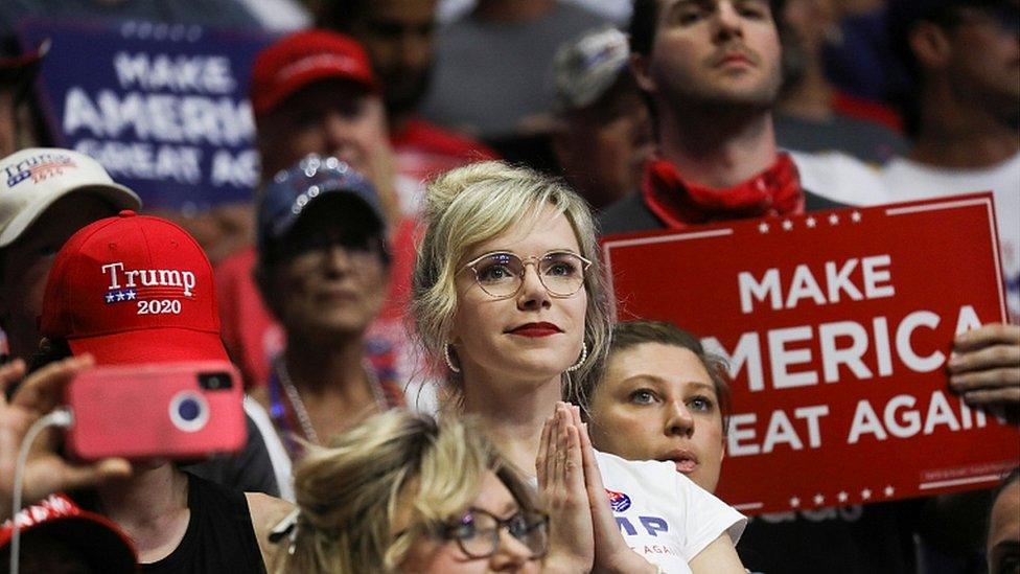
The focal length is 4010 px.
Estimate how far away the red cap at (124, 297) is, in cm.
774.2
